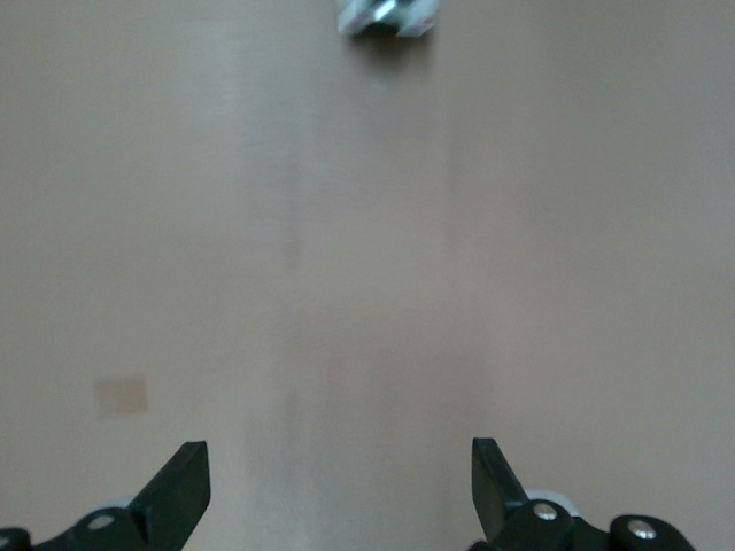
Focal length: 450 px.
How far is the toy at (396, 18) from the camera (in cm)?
28.5
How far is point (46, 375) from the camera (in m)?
0.264
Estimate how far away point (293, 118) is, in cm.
27.1
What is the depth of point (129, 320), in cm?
26.7
